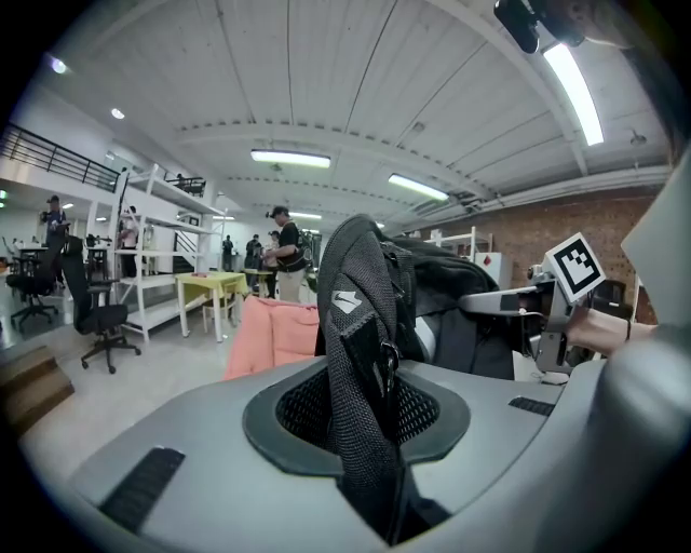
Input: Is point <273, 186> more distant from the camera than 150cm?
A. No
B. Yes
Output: B
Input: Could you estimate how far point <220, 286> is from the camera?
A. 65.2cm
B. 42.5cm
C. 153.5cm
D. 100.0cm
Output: C
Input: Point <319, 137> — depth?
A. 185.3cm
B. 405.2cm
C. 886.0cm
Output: A
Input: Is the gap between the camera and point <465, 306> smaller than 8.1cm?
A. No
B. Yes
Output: A
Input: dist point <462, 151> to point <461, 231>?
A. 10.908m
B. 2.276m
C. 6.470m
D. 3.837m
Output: B
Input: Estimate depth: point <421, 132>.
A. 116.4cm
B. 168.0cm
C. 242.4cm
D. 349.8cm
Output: B
